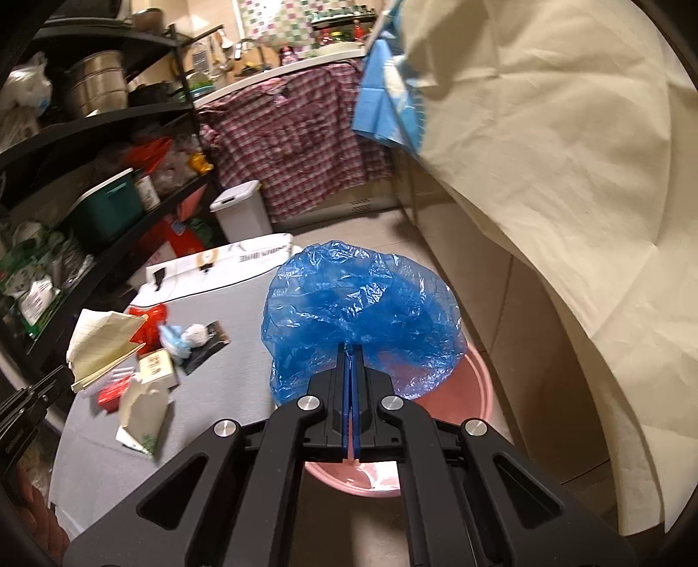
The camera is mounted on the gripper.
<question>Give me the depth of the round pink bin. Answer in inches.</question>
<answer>10.9</answer>
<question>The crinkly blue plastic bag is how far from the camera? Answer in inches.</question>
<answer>4.4</answer>
